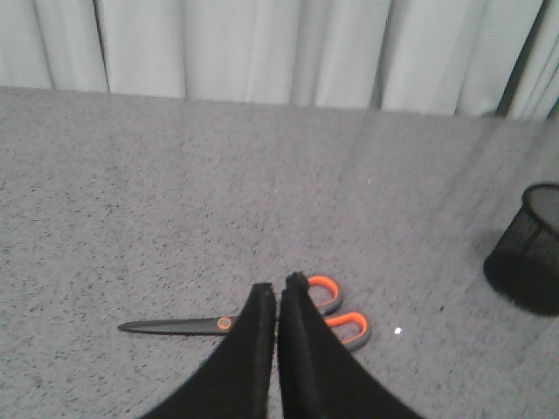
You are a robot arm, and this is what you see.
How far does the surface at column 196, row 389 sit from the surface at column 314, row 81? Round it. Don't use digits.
sixty-four centimetres
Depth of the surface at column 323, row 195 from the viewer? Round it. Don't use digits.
fifty centimetres
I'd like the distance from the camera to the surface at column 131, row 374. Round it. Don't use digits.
thirty-one centimetres
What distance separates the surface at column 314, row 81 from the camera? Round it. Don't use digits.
sixty-seven centimetres
